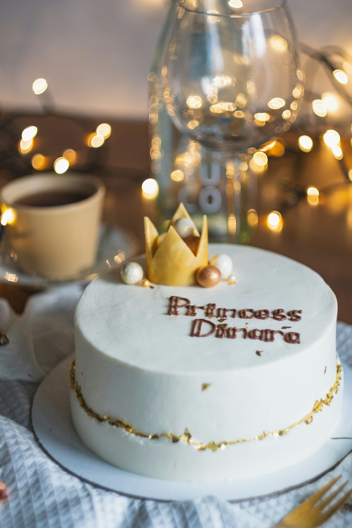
deeper of the round white cake at pixel column 208, row 371 and the gold fondant crown topper: The gold fondant crown topper
Euclidean distance the round white cake at pixel column 208, row 371 to the point at column 96, row 319: 9.8 cm
the chocolate lettering on cake at pixel column 233, row 331 observed depth: 61.3 cm
the point at column 347, row 343 camera range: 73.2 cm
viewer distance to the point at column 259, row 316: 63.3 cm
the gold fondant crown topper at pixel column 175, row 253–the chocolate lettering on cake at pixel column 233, row 331 distance: 8.6 cm
camera range to the point at column 96, row 319: 63.6 cm
straight-line distance the point at column 329, row 452 to the point at column 347, row 343: 13.0 cm
